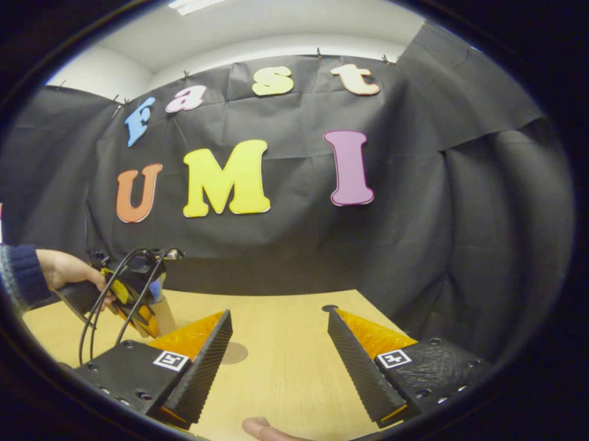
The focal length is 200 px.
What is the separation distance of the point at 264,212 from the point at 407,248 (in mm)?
573

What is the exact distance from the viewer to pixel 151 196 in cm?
73.7

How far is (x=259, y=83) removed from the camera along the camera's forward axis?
29.30 inches

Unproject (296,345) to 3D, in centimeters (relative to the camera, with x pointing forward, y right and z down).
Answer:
(38.4, 1.0, 34.0)

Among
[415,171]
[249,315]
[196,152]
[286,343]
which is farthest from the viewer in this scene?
[196,152]

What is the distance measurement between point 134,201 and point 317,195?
0.871 m

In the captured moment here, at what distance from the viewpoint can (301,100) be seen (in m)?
0.727

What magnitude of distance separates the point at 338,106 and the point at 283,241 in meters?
0.683

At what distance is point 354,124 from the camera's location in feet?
2.210

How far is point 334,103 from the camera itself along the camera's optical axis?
2.306 ft

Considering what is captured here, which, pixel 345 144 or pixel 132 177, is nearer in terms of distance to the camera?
pixel 345 144

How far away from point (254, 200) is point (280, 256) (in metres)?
0.252

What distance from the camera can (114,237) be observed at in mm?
683

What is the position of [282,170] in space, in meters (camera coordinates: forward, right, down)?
(0.699, -0.042, -0.209)

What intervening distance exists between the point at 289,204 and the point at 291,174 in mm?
129

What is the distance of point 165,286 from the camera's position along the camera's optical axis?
0.722 m

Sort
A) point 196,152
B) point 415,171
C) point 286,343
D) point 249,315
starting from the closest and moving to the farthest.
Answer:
point 286,343, point 249,315, point 415,171, point 196,152

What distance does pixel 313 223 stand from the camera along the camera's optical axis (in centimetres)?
68.7

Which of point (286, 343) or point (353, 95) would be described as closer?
point (286, 343)

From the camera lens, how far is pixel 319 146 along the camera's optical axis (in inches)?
26.97

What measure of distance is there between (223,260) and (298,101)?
0.833 metres

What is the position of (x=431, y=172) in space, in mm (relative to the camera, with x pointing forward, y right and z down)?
(645, 571, -229)

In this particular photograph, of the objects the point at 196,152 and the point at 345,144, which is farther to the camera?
the point at 196,152
